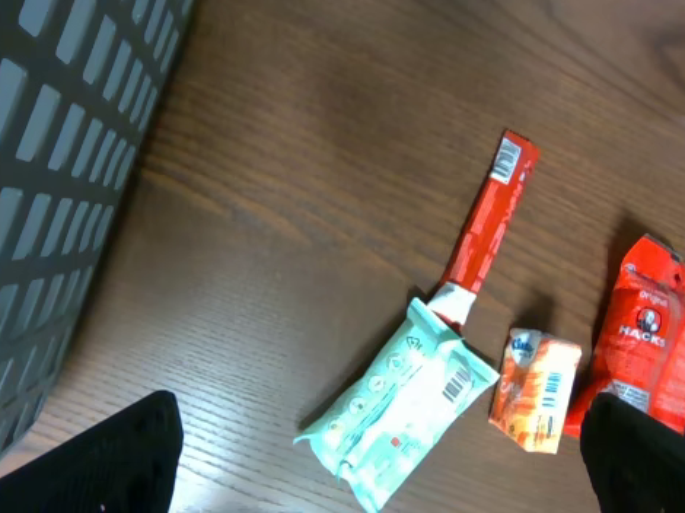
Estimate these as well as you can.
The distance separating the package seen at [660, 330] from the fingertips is 31 centimetres.
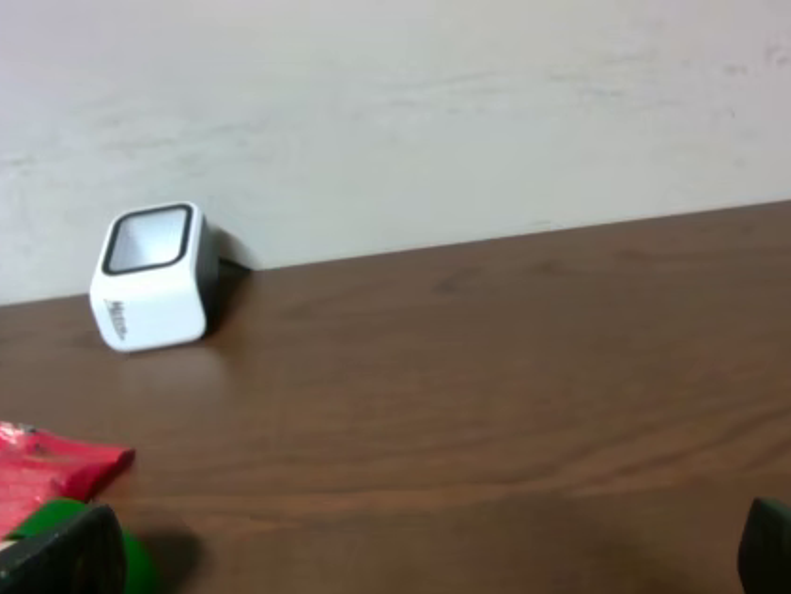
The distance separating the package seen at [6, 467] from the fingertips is 34 centimetres.
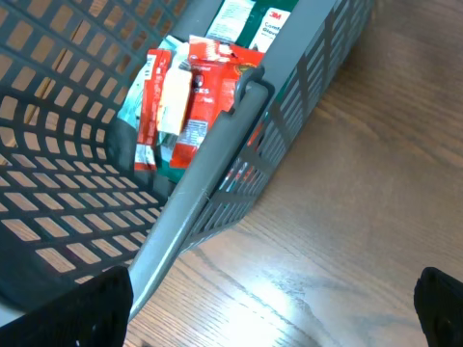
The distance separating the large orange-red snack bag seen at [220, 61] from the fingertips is 34 centimetres.
